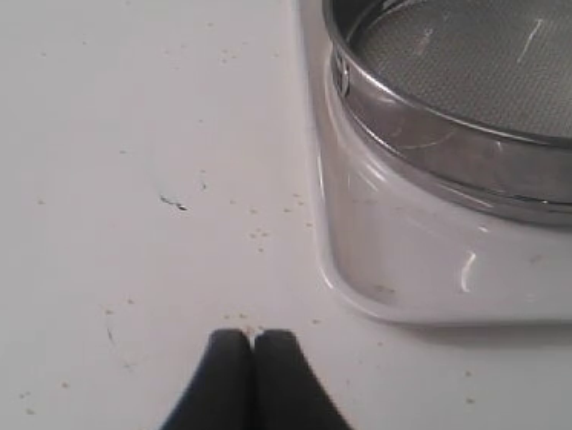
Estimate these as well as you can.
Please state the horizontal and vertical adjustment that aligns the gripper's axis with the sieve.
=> Right 0.150 m, then up 0.005 m
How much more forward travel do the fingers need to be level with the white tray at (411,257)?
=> 0.169 m
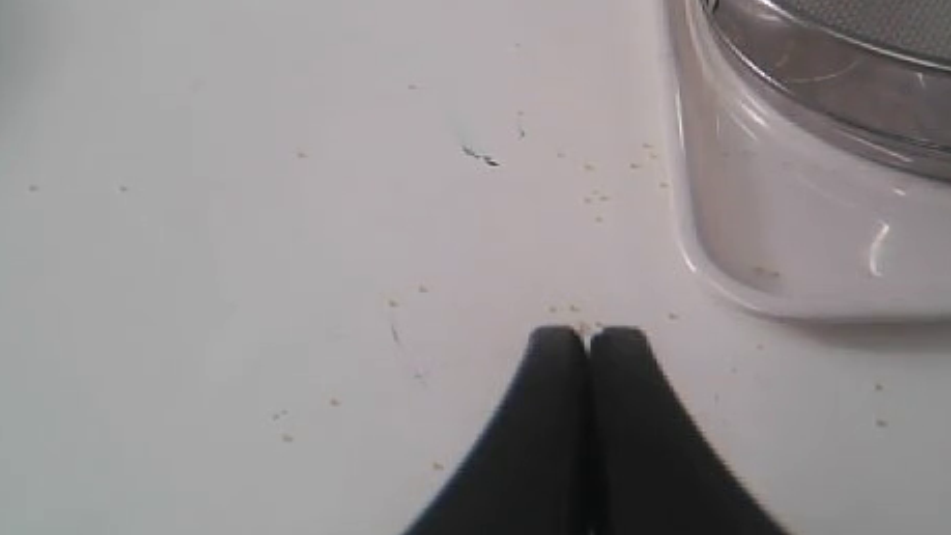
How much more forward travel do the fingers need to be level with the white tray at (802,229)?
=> 0.169 m
